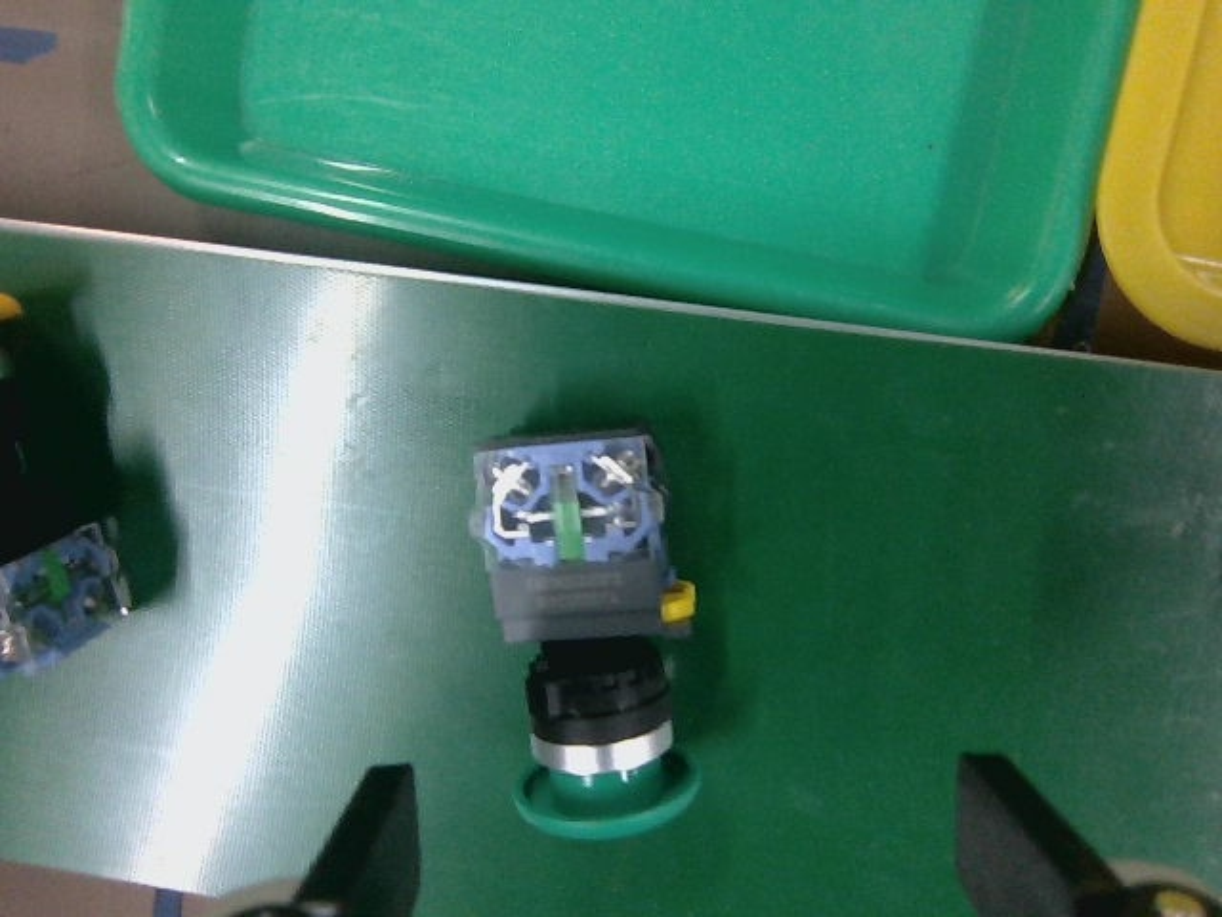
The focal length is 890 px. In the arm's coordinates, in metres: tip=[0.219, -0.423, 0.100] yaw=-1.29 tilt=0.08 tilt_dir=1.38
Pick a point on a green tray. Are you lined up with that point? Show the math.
Green tray: pixel (871, 163)
Going straight down, the gripper lands at: (680, 739)
Error right in the picture ≈ 0.054 m
Error up in the picture ≈ 0.131 m
Picture right, in the arm's axes = (cos(yaw), sin(yaw)) = (cos(-1.29), sin(-1.29)) = (0.277, -0.961)
Picture up, in the arm's axes = (-sin(yaw), cos(yaw)) = (0.961, 0.277)
Move = error right × picture right + error up × picture up = 0.054 × (0.277, -0.961) + 0.131 × (0.961, 0.277) = (0.141, -0.016) m
New position = tip + move = (0.219, -0.423) + (0.141, -0.016) = (0.360, -0.439) m
Distance to move = √(0.141² + (-0.016)²) = 0.142 m
Lined up (within 0.02 m)? 0.142 ≥ 0.02, so no
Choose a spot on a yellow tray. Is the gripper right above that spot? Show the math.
Yellow tray: pixel (1159, 151)
Going straight down, the gripper lands at: (680, 739)
Error right in the picture ≈ 0.116 m
Error up in the picture ≈ 0.125 m
Picture right, in the arm's axes = (cos(yaw), sin(yaw)) = (cos(-1.29), sin(-1.29)) = (0.277, -0.961)
Picture up, in the arm's axes = (-sin(yaw), cos(yaw)) = (0.961, 0.277)
Move = error right × picture right + error up × picture up = 0.116 × (0.277, -0.961) + 0.125 × (0.961, 0.277) = (0.152, -0.077) m
New position = tip + move = (0.219, -0.423) + (0.152, -0.077) = (0.371, -0.500) m
Distance to move = √(0.152² + (-0.077)²) = 0.170 m
Lined up (within 0.02 m)? 0.170 ≥ 0.02, so no
